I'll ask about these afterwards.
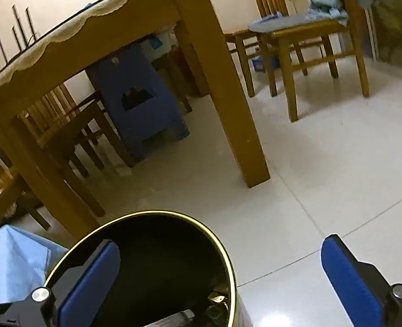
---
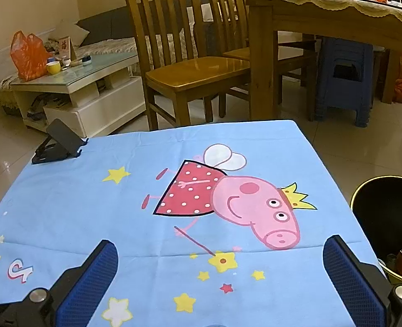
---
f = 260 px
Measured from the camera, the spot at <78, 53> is 234.3 cm away.
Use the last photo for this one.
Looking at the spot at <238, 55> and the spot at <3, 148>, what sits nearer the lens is the spot at <238, 55>.
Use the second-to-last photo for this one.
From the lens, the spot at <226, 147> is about 122.0 cm away.
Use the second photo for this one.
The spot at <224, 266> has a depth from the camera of 26.2 cm.
